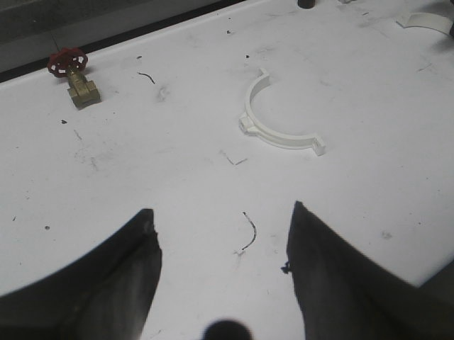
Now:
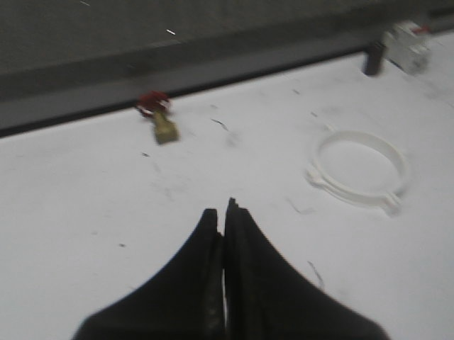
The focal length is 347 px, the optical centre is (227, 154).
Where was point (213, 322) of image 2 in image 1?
on the gripper
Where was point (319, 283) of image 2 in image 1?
[252, 232]
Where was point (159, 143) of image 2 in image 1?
[77, 106]
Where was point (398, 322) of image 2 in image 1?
hidden
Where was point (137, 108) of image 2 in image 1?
[50, 68]
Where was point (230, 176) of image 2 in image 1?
[161, 134]
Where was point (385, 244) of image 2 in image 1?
[316, 185]
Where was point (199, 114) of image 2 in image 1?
[123, 68]
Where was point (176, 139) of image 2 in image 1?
[98, 99]
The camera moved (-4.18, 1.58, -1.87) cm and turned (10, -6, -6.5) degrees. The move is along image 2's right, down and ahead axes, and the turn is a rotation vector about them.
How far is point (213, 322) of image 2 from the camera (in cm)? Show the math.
In image 1: it moves with the camera, so can't triangulate
Depth ≈ 6.2 cm
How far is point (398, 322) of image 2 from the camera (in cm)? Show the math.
In image 1: hidden, so can't triangulate
Depth ≈ 32.4 cm
